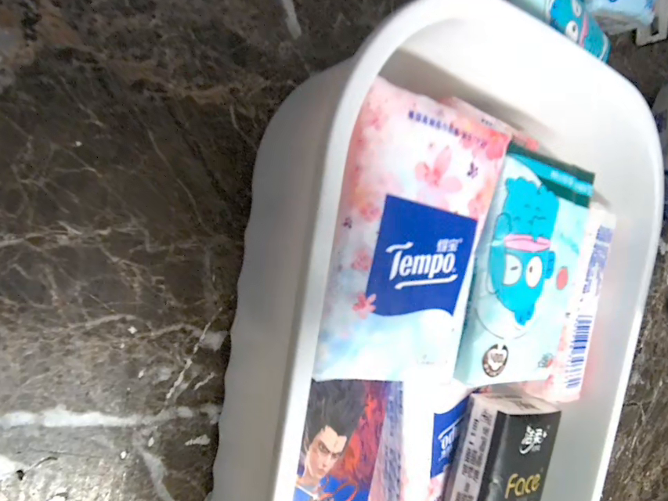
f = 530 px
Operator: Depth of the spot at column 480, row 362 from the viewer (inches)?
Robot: 6.6 inches.
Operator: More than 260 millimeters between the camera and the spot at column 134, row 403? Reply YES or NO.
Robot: NO.
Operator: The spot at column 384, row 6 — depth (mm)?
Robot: 207 millimeters.
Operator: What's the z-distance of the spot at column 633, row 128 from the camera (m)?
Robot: 0.195 meters.
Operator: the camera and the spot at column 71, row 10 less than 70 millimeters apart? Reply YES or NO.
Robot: NO.
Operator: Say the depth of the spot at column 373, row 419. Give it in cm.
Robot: 18.0 centimeters.
